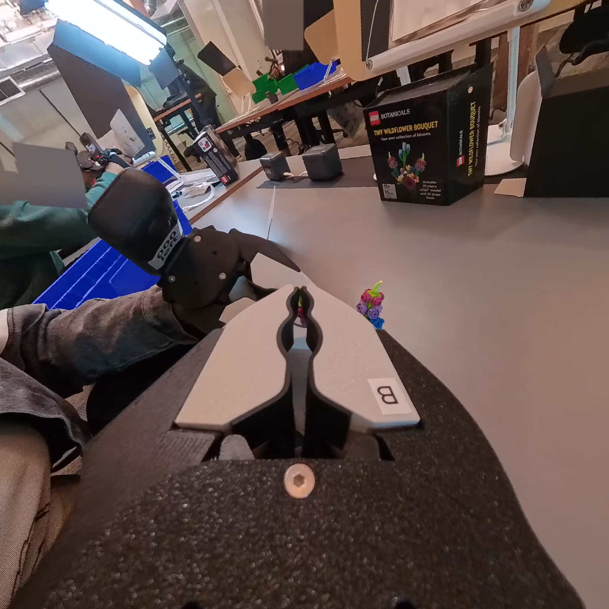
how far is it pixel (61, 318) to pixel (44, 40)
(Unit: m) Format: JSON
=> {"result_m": 7.239}
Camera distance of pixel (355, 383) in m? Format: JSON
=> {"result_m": 0.075}
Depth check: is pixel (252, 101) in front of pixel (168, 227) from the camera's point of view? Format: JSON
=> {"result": false}
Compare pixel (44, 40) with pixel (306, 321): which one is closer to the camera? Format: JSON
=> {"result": "pixel (306, 321)"}
